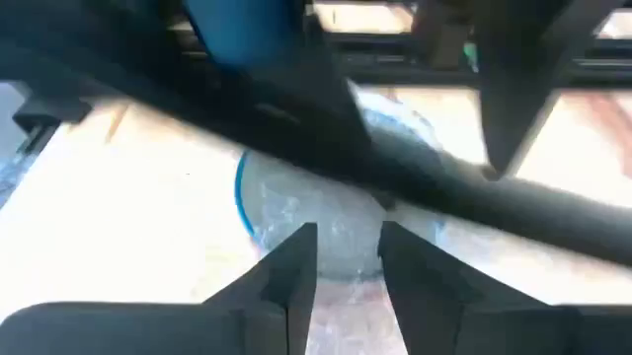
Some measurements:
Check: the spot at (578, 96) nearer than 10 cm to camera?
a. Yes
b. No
b.
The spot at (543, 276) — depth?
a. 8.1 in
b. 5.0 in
a.
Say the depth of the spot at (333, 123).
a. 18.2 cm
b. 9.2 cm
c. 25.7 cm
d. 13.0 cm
b.
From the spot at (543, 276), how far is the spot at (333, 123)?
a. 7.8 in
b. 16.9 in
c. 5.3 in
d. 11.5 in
a.
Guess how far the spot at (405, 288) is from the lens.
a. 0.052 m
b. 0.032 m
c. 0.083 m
c.
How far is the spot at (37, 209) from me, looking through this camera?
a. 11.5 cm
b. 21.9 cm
b.
